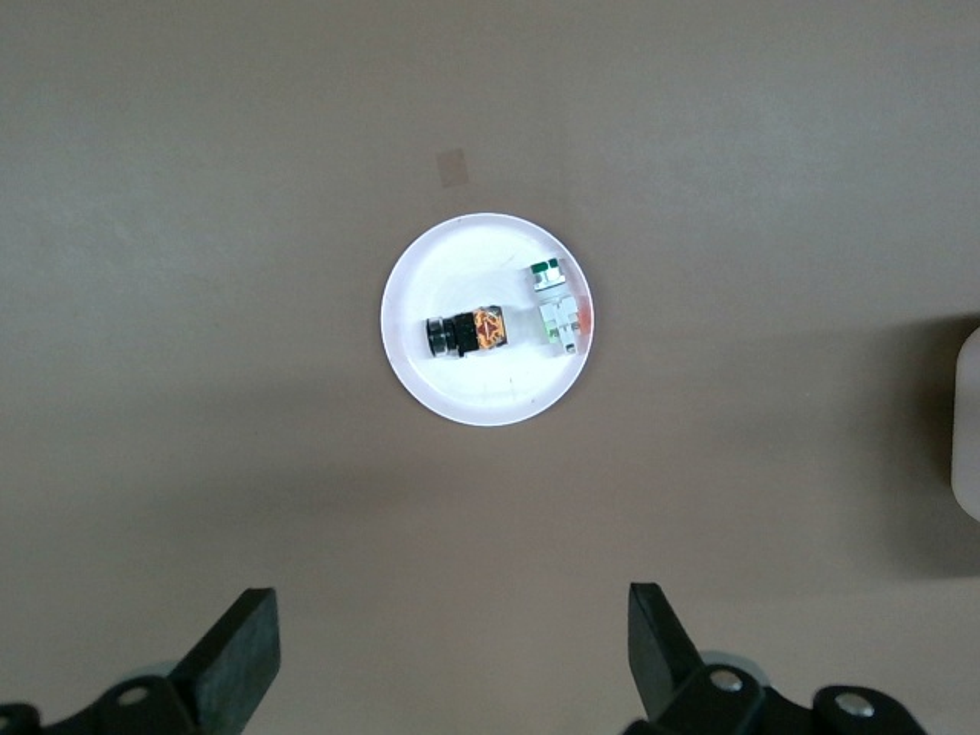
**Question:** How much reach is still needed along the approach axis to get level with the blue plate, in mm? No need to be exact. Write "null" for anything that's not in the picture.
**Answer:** null

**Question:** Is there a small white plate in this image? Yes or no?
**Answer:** Yes.

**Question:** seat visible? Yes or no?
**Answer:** No.

